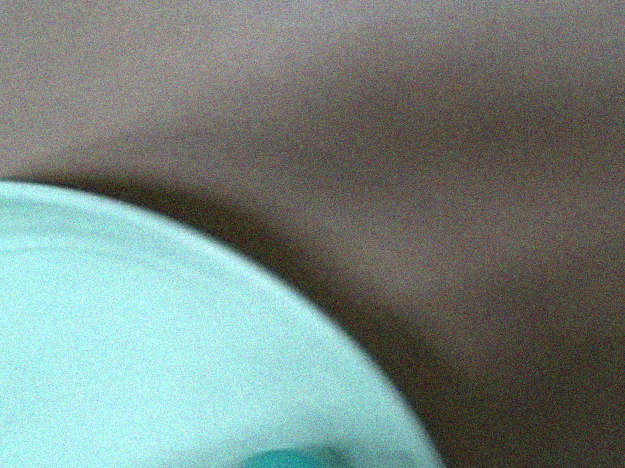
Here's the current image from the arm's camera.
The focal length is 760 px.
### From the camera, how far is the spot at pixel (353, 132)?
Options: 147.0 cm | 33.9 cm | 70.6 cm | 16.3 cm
16.3 cm

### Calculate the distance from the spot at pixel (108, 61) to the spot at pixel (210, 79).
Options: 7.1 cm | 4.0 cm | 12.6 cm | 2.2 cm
2.2 cm

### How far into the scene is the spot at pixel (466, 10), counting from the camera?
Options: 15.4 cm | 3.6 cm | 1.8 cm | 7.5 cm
15.4 cm

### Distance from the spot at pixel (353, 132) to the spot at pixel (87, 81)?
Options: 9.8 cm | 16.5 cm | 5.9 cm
5.9 cm

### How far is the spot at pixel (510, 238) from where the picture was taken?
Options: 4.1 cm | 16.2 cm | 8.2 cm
16.2 cm

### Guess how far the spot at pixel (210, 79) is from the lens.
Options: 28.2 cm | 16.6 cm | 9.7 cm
16.6 cm

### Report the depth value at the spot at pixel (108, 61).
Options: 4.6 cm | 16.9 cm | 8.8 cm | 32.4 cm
16.9 cm

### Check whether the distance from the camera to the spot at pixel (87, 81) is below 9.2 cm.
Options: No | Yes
No

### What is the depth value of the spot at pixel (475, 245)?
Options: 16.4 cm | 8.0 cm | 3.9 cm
16.4 cm

